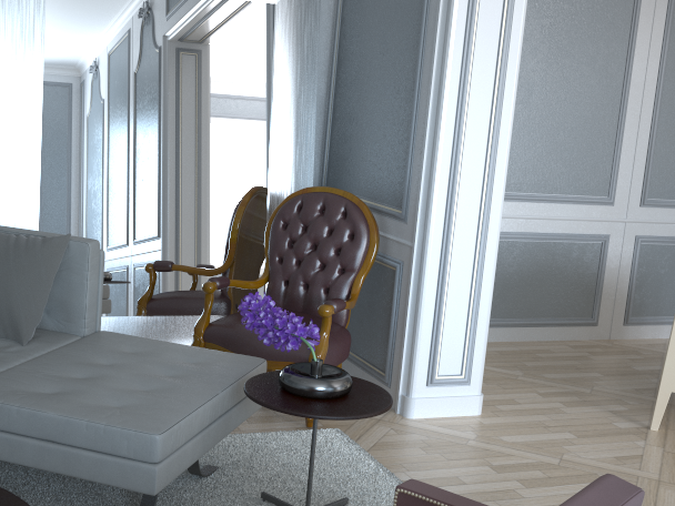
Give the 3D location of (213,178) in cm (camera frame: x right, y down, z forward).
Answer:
(-53, -32, 422)

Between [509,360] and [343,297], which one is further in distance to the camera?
[509,360]

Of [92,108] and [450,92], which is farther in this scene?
[92,108]

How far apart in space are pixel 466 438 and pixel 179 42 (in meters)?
1.99

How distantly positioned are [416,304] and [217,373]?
3.65 ft

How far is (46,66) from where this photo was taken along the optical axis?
3.88 m

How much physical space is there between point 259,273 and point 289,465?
1302 millimetres

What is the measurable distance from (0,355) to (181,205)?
4.74ft

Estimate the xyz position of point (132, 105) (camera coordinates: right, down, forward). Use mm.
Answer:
(-853, -613, 4046)

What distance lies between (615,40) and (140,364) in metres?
3.35

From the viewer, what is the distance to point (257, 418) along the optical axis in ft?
11.9

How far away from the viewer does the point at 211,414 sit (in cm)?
267

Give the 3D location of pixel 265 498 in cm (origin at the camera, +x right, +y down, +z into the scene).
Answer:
(-21, 72, 289)

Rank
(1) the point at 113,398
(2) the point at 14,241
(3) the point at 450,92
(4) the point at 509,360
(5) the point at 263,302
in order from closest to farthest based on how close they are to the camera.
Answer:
(1) the point at 113,398, (5) the point at 263,302, (2) the point at 14,241, (3) the point at 450,92, (4) the point at 509,360

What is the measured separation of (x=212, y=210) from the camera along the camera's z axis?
422 centimetres

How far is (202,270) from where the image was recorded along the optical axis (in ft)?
13.9

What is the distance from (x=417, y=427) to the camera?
373 centimetres

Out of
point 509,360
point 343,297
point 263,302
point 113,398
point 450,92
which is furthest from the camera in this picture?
point 509,360

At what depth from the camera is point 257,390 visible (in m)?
2.69

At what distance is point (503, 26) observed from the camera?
12.1ft

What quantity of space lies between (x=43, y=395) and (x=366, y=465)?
1.17 metres

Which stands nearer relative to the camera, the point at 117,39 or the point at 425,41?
the point at 425,41

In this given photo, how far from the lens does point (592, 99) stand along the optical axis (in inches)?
204
